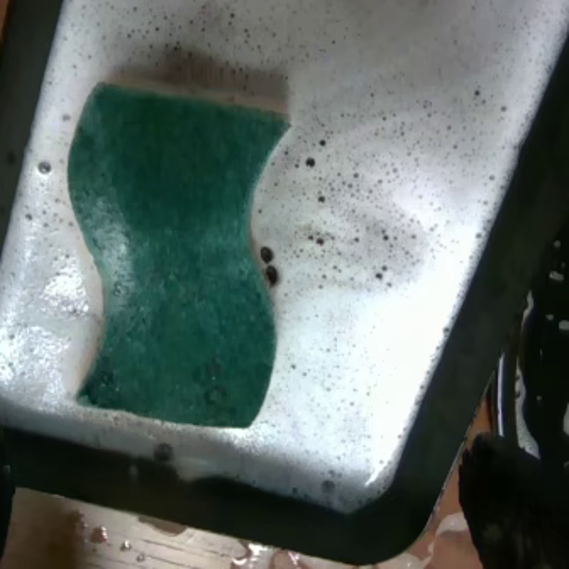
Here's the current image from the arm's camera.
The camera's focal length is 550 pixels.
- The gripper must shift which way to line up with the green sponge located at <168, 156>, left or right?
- Should be left.
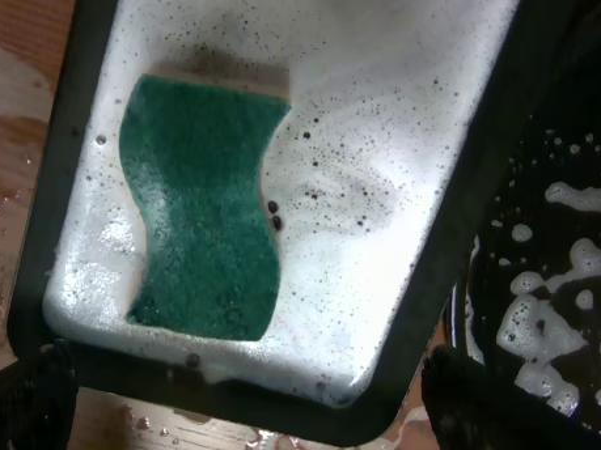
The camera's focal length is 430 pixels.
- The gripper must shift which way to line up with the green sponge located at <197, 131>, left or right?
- Should be left.
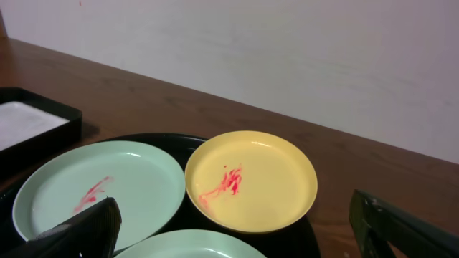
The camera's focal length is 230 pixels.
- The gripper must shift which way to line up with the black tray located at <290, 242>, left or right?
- Should be right.
